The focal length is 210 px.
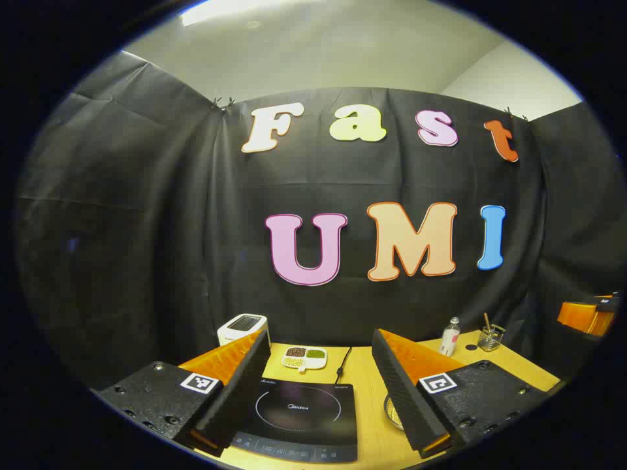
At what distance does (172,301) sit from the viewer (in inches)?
25.55

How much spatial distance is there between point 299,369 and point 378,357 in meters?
0.598

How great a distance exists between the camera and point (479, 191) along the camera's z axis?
0.658 metres

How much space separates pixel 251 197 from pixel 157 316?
0.672 meters

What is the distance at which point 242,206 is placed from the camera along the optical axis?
84.0 centimetres

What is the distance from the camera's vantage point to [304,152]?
2.591 ft

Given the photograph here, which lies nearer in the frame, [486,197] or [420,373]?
[420,373]

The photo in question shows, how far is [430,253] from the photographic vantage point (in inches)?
26.38

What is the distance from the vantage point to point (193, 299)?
0.764m

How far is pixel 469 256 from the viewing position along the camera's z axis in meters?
0.660

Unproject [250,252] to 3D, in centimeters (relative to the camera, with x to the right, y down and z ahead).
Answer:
(-25.5, 8.1, 81.4)

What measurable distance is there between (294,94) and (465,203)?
97.6cm

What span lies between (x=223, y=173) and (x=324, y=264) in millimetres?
641

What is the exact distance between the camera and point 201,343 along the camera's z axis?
2.444ft

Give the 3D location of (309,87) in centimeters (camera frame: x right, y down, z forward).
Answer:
(-2.9, -88.0, 83.8)

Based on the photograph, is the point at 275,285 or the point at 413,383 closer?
the point at 413,383

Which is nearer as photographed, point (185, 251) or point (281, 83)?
point (185, 251)

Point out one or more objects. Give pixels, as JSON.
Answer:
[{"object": "induction cooktop", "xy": [299, 415]}]
